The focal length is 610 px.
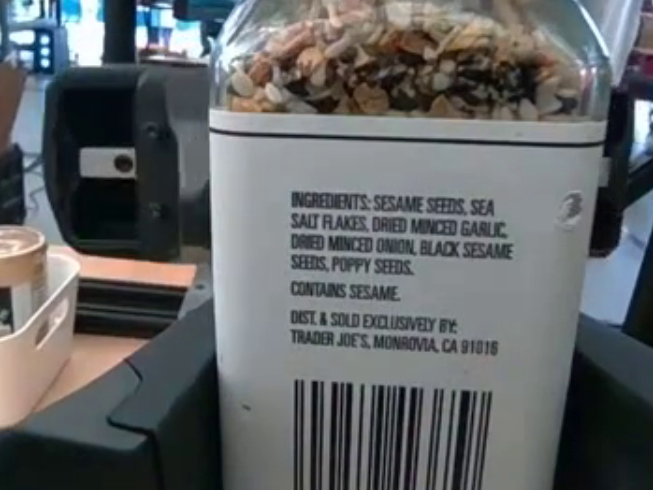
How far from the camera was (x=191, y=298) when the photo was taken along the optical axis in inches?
23.22

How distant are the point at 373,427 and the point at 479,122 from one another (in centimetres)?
3.9

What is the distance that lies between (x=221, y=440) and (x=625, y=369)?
0.051m

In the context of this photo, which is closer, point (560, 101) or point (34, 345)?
point (560, 101)

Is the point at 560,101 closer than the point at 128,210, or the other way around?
the point at 560,101

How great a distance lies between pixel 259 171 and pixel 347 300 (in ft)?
0.059

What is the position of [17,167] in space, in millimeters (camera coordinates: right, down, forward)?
(-1303, -329, 2519)

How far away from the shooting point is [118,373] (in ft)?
0.239

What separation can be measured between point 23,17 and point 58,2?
271mm

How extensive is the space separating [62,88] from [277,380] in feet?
0.498

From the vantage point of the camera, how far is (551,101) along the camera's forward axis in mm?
64

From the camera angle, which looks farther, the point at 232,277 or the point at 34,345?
the point at 34,345

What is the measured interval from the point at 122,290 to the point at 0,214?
2152mm

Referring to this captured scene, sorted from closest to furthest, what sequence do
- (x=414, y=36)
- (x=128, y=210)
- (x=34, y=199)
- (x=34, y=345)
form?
1. (x=414, y=36)
2. (x=128, y=210)
3. (x=34, y=345)
4. (x=34, y=199)

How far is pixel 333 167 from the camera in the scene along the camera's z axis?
66mm

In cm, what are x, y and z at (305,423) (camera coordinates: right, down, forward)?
(-0.3, 2.2, 7.6)

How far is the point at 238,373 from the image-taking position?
7.6cm

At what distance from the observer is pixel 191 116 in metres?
0.170

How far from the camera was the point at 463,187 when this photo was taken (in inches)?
2.58

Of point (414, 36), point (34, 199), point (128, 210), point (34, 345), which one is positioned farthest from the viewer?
point (34, 199)

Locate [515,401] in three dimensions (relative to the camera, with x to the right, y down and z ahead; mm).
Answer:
(22, 18, 73)

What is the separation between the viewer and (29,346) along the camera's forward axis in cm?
42.1

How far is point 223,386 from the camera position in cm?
7.8
